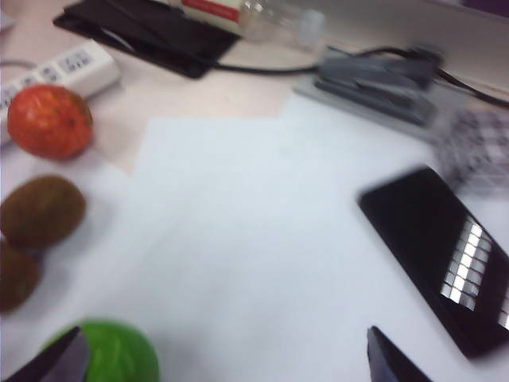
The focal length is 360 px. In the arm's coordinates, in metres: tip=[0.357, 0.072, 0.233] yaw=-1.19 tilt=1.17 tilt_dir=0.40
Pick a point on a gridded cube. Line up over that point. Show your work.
Gridded cube: pixel (478, 147)
Where the gripper would land: below the image
Error right in the image ≈ 0.184 m
Error up in the image ≈ 0.186 m
Image right, in the arm's axes = (cos(yaw), sin(yaw)) = (cos(-1.19), sin(-1.19)) = (0.372, -0.928)
Image up, in the arm's axes = (-sin(yaw), cos(yaw)) = (0.928, 0.372)
Move = error right · image right + error up · image up = 0.184 · (0.372, -0.928) + 0.186 · (0.928, 0.372) = (0.241, -0.102) m
Target = tip + move = (0.357, 0.072) + (0.241, -0.102) = (0.598, -0.030) m
Distance to move = √(0.241² + (-0.102)²) = 0.262 m
Lined up before the move (within 0.02 m)? 0.262 ≥ 0.02, so no
